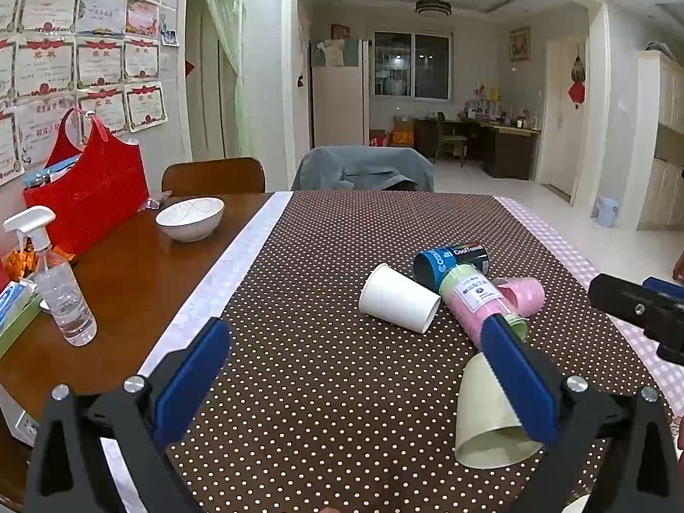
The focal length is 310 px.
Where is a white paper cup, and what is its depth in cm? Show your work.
Pixel: (391, 295)
Edges: (365, 283), (433, 317)
Size in the image = √((433 - 365)² + (317 - 283)²) = 76 px
Real size ≈ 9.3 cm
Distance = focal length × real size / size in the image = 310 × 9.3 / 76 = 37.9 cm
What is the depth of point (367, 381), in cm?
30.4
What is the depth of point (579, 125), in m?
2.853
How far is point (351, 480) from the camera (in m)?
0.197
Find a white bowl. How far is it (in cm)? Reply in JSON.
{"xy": [190, 226], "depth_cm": 57.1}
